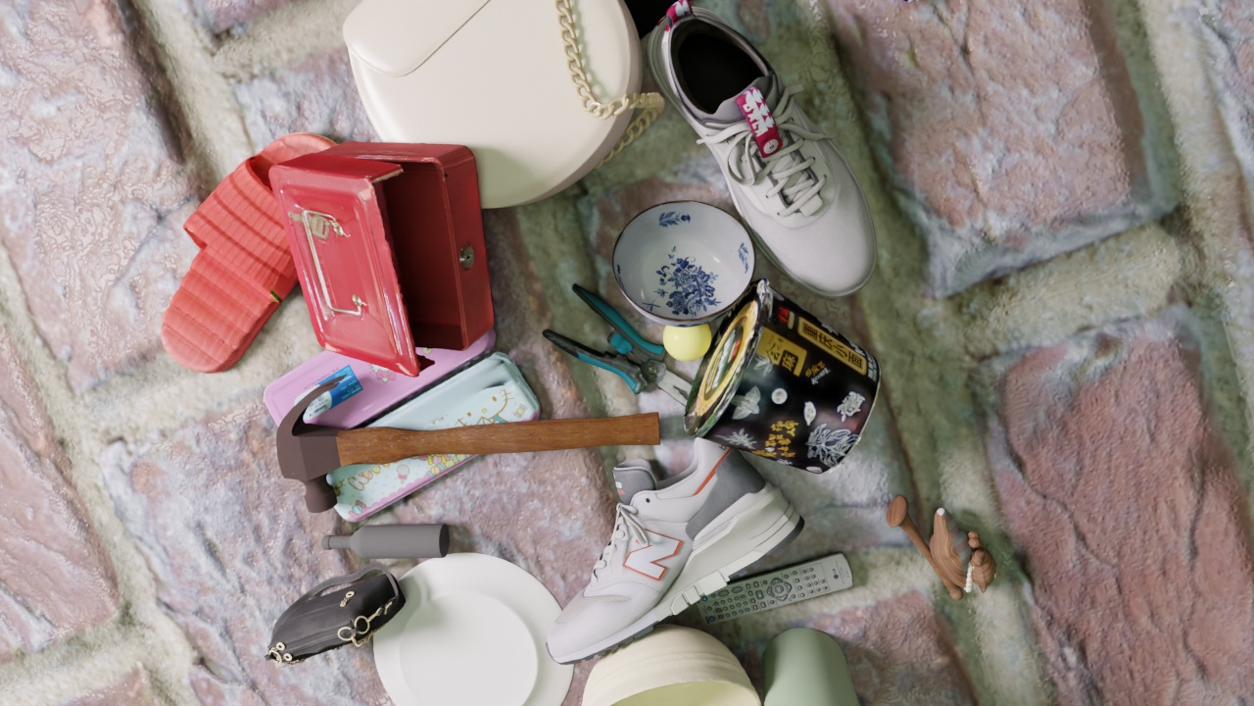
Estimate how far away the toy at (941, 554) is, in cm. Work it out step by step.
Edges: (899, 495), (983, 591)
Physical size ≈ 10.6 cm
Size in the image = √((983 − 899)² + (591 − 495)²) = 128 px
Focal length ≈ 900 px
Distance from the camera = focal length × physical size / size in the image = 900 × 10.6 / 128 = 74.5 cm
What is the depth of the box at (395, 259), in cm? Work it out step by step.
Edges: (408, 143), (408, 376)
Physical size ≈ 17.7 cm
Size in the image = 376 − 143 = 233 px
Distance from the camera = focal length × physical size / size in the image = 900 × 17.7 / 233 = 68.4 cm
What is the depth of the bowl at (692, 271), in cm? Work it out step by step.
Edges: (612, 263), (755, 263)
Physical size ≈ 11.5 cm
Size in the image = 755 − 612 = 143 px
Distance from the camera = focal length × physical size / size in the image = 900 × 11.5 / 143 = 72.4 cm
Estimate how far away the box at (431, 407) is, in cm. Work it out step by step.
Edges: (327, 482), (516, 365)
Physical size ≈ 19.5 cm
Size in the image = √((516 − 327)² + (482 − 365)²) = 222 px
Distance from the camera = focal length × physical size / size in the image = 900 × 19.5 / 222 = 79.1 cm
